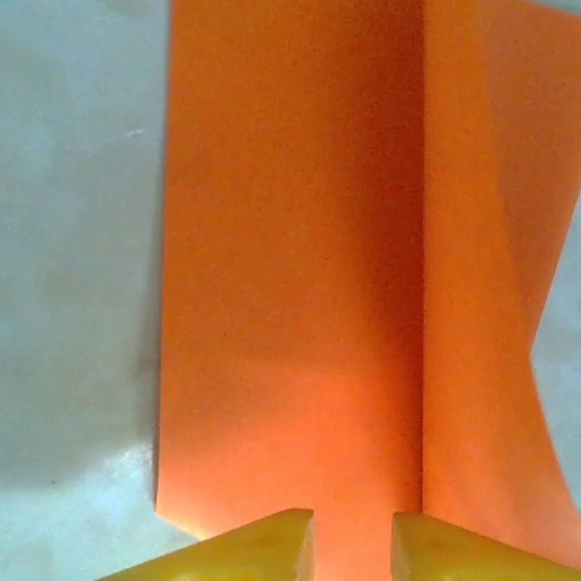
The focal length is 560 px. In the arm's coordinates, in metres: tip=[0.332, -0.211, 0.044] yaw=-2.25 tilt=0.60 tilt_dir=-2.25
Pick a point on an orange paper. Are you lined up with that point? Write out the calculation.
Orange paper: pixel (351, 129)
Going straight down, the gripper lands at: (276, 450)
Gap right in the image ≈ 0.019 m
Gap up in the image ≈ 0.061 m
Image right, in the arm's axes = (cos(yaw), sin(yaw)) = (cos(-2.25), sin(-2.25)) = (-0.628, -0.778)
Image up, in the arm's axes = (-sin(yaw), cos(yaw)) = (0.778, -0.628)
Move = gap right × image right + gap up × image up = 0.019 × (-0.628, -0.778) + 0.061 × (0.778, -0.628) = (0.036, -0.053) m
Target = tip + move = (0.332, -0.211) + (0.036, -0.053) = (0.368, -0.264) m
Distance to move = √(0.036² + (-0.053)²) = 0.064 m
Lined up (within 0.02 m)? 0.064 ≥ 0.02, so no
